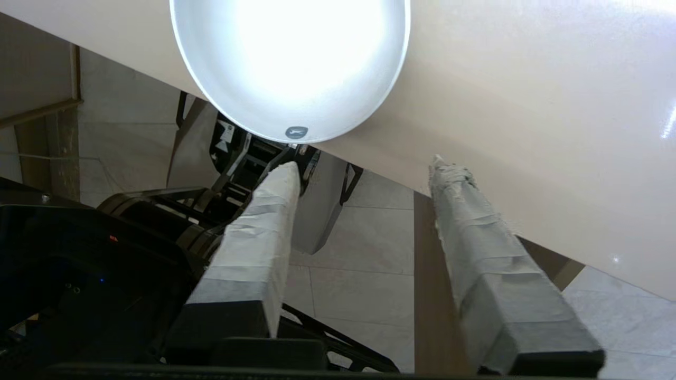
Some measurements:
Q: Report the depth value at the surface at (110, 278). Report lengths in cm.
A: about 37.5 cm
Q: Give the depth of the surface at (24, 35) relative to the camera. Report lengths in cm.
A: about 105.0 cm
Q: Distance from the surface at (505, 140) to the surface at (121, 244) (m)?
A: about 0.444 m
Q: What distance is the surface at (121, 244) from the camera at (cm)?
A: about 42.3 cm
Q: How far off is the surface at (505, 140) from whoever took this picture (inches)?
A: about 9.1 in
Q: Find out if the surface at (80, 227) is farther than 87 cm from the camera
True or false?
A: false
